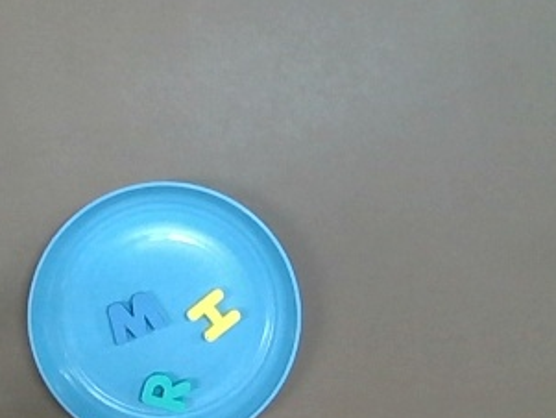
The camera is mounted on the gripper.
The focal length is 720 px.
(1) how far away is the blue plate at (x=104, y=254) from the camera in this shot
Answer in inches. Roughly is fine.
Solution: 20 inches
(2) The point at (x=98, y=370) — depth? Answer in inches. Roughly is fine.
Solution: 20 inches
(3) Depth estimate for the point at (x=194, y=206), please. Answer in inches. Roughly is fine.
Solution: 20 inches
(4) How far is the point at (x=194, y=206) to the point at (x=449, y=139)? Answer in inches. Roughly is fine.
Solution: 8 inches
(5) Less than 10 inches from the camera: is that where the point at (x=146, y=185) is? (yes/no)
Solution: no
